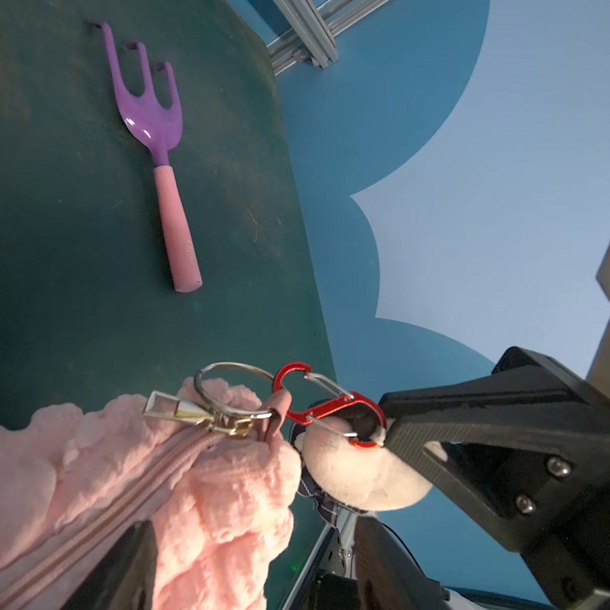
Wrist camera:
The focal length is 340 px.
[request] Looking at the image, how far left or right of the fingertips is the purple-and-pink toy fork at x=152, y=121?
Options: 3.4 inches to the right | 3.4 inches to the left
[reply] 3.4 inches to the left
[request] Tell me whether the purple-and-pink toy fork at x=152, y=121 is above or below the gripper axis in the wrist view, and how far.
Options: 4.2 inches down | 4.2 inches up
[reply] 4.2 inches up
